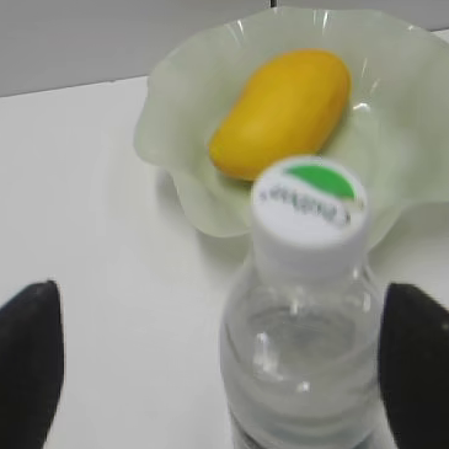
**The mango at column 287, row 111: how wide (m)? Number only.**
0.059

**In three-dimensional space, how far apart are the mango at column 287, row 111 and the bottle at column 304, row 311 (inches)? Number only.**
7.7

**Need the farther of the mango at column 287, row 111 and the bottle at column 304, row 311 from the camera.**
mango

